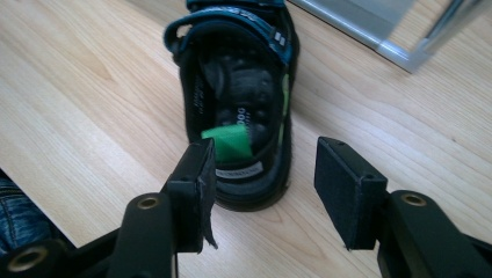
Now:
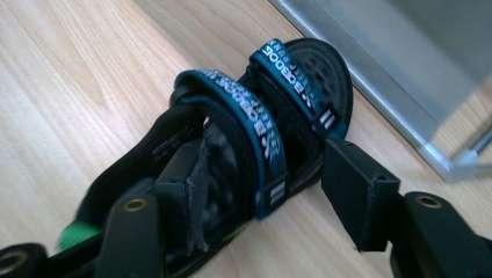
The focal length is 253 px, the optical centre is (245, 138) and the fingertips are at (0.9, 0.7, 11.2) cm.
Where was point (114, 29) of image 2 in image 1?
[107, 20]
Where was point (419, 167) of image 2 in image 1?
[383, 66]
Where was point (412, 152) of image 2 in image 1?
[373, 54]
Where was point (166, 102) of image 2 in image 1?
[160, 66]
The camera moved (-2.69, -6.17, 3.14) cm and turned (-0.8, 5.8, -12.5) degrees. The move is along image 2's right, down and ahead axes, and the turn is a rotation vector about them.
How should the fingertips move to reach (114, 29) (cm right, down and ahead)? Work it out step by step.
Match in image 1: (107, 20)
Lens distortion: small
Corrected for the turn = (107, 20) rotated by (0.8, -5.8, 12.5) degrees = (103, -23)
Shift in y = -23 - 29 = -52 px
Pixels from centre = -23 - 138 = -161 px
Depth = (focal length · move down - pixels from centre · move ahead) / shift = (253 · (-6.17) - (-161) · 3.14) / (-52) = (-1561.01 - (-505.54)) / (-52) = -1055.47 / (-52) = 20.3 cm
Right of the camera ≈ -10.7 cm
Down from the camera ≈ -8.8 cm
Offset = (right, down, depth) - fingertips = (-10.7, -8.8, 20.3) - (0.9, 0.7, 11.2) = (-11.6, -9.5, 9.1) cm
Is that point where the fingertips would close? no
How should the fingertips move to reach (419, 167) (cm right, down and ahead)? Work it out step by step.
Match in image 1: (383, 66)
Lens distortion: small
Corrected for the turn = (383, 66) rotated by (0.8, -5.8, 12.5) degrees = (364, 93)
Shift in y = 93 - 167 = -74 px
Pixels from centre = 93 - 138 = -45 px
Depth = (focal length · move down - pixels from centre · move ahead) / shift = (253 · (-6.17) - (-45) · 3.14) / (-74) = (-1561.01 - (-141.3)) / (-74) = -1419.71 / (-74) = 19.2 cm
Right of the camera = (x - centre x) · depth / focal length = (419 - 245) · 19.2 / 253 = 13.2 cm
Down from the camera = (y - centre y) · depth / focal length = (167 - 138) · 19.2 / 253 = 2.2 cm
Offset = (right, down, depth) - fingertips = (13.2, 2.2, 19.2) - (0.9, 0.7, 11.2) = (12.3, 1.5, 8.0) cm
Is that point where the fingertips would close? no
